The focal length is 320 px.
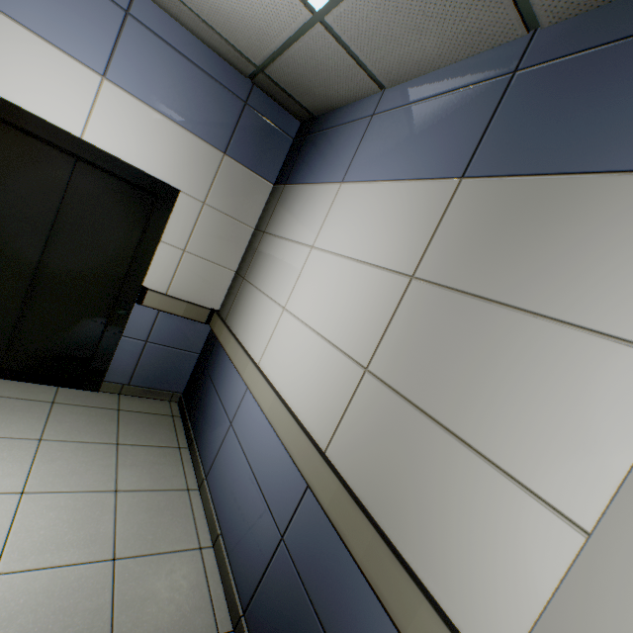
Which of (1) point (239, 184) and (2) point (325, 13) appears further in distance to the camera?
(1) point (239, 184)

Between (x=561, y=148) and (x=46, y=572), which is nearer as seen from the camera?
(x=561, y=148)

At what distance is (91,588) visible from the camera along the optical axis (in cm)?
161

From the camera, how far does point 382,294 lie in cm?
163

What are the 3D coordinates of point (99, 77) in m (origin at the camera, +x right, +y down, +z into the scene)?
(-1.66, -1.83, 2.42)

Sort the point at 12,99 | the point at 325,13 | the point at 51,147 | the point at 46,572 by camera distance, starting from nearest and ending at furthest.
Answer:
the point at 46,572
the point at 325,13
the point at 12,99
the point at 51,147

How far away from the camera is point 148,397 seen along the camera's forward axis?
11.1 feet

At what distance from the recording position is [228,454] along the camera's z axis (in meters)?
2.36

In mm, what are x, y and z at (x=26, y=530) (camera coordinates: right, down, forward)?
(-1584, 1168, 1727)

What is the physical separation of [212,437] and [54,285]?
1932 millimetres

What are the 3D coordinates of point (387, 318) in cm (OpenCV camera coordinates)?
(35, 1, 156)

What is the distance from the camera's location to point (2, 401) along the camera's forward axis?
8.16 ft

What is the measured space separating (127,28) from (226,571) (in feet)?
12.7

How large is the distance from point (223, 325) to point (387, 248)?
1.95m

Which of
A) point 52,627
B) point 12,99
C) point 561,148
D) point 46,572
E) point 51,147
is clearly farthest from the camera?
point 51,147

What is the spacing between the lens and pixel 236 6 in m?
2.07

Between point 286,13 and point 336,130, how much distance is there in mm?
807

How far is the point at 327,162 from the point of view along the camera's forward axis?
2531mm

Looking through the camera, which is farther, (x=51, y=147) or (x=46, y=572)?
(x=51, y=147)

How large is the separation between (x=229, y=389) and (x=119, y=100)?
249 cm

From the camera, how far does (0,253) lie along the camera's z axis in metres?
2.55

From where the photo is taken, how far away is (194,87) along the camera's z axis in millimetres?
2730

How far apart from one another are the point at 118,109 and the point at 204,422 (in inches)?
107
